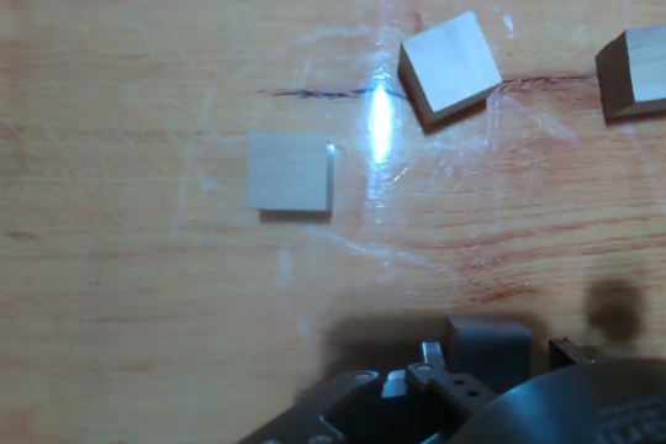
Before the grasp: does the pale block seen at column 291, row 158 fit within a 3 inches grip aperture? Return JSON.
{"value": true}
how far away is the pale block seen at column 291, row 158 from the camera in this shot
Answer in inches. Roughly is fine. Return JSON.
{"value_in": 8}
